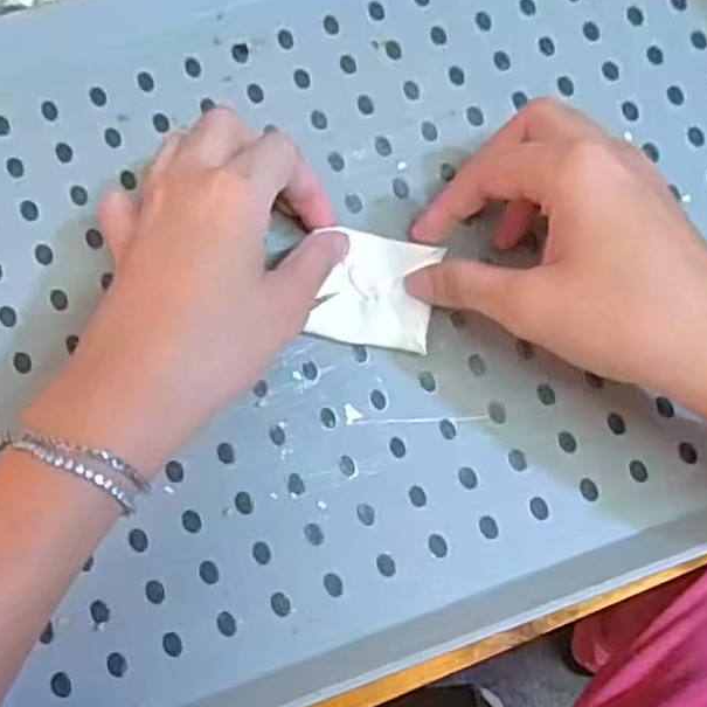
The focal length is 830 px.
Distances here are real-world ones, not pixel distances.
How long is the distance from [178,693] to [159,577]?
0.143 ft

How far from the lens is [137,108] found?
14.90 inches

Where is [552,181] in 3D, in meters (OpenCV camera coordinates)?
(0.066, -0.053, 0.291)

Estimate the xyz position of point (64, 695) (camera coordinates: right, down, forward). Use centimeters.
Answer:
(-10.3, 12.2, 27.6)

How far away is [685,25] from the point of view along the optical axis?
0.395 metres

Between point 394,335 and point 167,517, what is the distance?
0.368 feet

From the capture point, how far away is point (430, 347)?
0.335 m

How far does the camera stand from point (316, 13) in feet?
1.303

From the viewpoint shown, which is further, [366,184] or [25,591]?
[366,184]

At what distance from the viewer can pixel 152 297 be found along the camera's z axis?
0.269 m

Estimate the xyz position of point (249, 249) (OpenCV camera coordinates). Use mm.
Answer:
(-34, -31, 283)

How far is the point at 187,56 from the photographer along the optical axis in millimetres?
387

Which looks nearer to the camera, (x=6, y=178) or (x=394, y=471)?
(x=394, y=471)

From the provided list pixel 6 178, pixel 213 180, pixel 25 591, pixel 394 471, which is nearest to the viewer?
pixel 25 591

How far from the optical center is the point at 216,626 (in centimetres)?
29.0

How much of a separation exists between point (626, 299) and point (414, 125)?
14.5cm

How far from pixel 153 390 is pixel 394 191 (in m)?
0.155

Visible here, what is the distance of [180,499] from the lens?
1.018 feet

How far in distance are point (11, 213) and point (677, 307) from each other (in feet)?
0.856

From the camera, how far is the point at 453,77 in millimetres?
387

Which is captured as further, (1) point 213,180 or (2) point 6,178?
(2) point 6,178

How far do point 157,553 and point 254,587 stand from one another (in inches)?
1.53

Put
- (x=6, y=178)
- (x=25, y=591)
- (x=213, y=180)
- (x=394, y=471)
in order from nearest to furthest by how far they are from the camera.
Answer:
(x=25, y=591) < (x=213, y=180) < (x=394, y=471) < (x=6, y=178)
